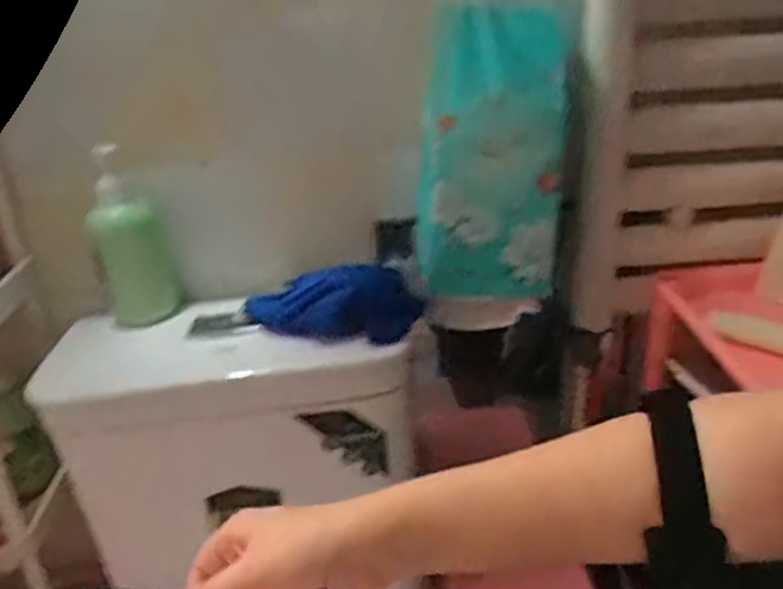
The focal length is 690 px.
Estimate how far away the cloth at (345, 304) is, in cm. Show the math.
Endpoints: (246, 300), (422, 315)
Physical size ≈ 18.3 cm
Apparent size = sqrt((422 - 246)^2 + (315 - 300)^2) = 177 px
Depth = focal length * physical size / apparent size = 690 * 18.3 / 177 = 71.3 cm
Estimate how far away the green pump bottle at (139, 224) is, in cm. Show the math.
Endpoints: (98, 145), (155, 323)
Physical size ≈ 21.3 cm
Apparent size = sqrt((155 - 98)^2 + (323 - 145)^2) = 187 px
Depth = focal length * physical size / apparent size = 690 * 21.3 / 187 = 78.6 cm
